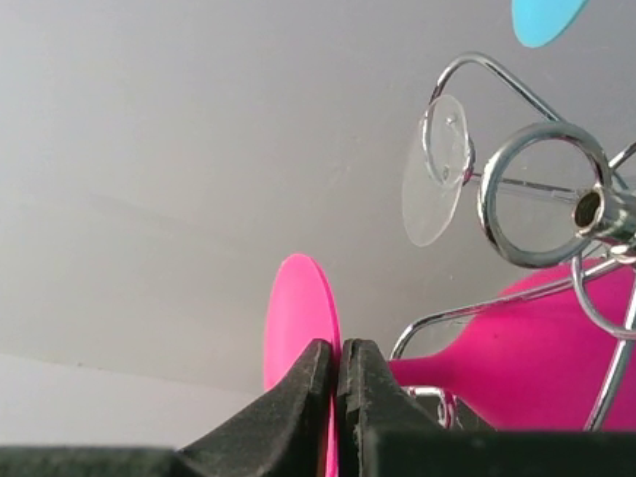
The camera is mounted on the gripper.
Find the distance between the spot at (521,393) and the camera.
A) 0.430 m
B) 0.677 m
C) 0.274 m
D) 0.174 m
Answer: D
Answer this for the image: the spot at (175,123) closer to the camera than the spot at (318,323)?
A) No
B) Yes
Answer: A
camera to the spot at (137,368) distance pls
A) 1.373 m
B) 2.792 m
C) 1.958 m
D) 0.963 m
Answer: D
Estimate the camera's range to the spot at (533,111).
A) 0.744 m
B) 1.100 m
C) 0.503 m
D) 0.340 m
Answer: C
Need depth of the spot at (540,92) from the camera.
A) 0.488 m
B) 0.985 m
Answer: A
dist the spot at (318,323) to the spot at (521,393)?
A) 0.033 m
B) 0.022 m
C) 0.048 m
D) 0.071 m
Answer: D
